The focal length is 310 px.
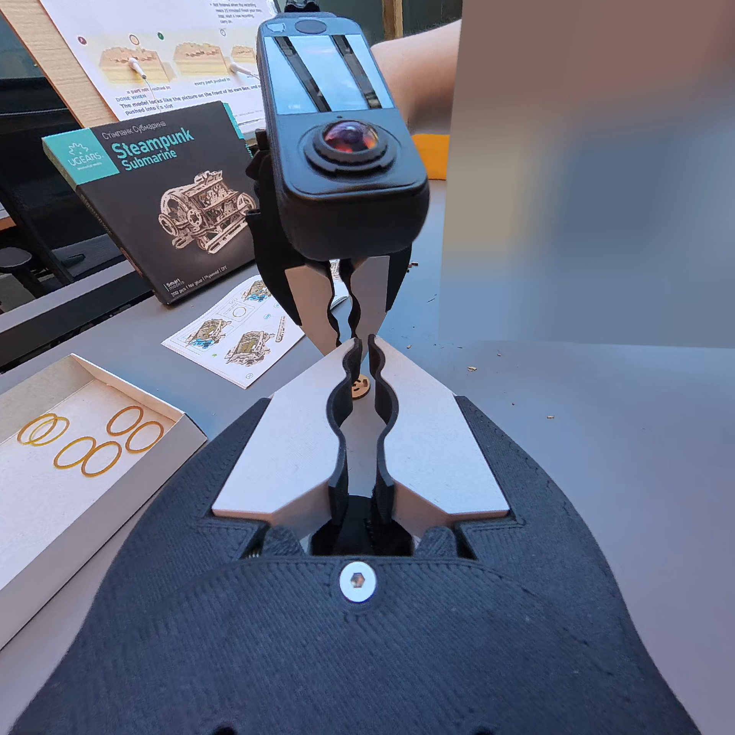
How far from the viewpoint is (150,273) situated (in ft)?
1.160

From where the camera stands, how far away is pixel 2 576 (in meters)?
0.181

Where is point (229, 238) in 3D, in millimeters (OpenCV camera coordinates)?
(-182, -170, 405)

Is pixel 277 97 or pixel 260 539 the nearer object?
pixel 260 539

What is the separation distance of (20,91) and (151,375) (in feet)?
3.506

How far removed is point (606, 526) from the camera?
0.162 metres

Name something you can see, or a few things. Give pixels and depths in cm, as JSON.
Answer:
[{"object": "bare forearm", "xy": [414, 75], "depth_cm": 18.5}, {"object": "leaning kit box", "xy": [159, 199], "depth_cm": 34.6}, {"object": "shallow cardboard tray", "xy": [48, 513], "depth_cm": 20.7}, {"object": "instruction leaflet", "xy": [234, 330], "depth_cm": 33.2}]

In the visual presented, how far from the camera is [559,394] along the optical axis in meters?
0.224

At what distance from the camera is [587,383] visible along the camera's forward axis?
228 mm

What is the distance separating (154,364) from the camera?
309 mm

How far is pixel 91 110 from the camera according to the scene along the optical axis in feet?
1.119

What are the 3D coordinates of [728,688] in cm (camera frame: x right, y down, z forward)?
(13.9, 12.3, 11.9)

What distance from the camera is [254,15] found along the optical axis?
44.0 cm

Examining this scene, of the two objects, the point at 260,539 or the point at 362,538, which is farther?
the point at 362,538

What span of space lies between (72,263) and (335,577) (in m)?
1.401

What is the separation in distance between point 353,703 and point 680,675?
0.172 m

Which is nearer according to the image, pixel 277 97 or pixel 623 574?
pixel 277 97

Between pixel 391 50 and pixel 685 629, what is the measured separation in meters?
0.327
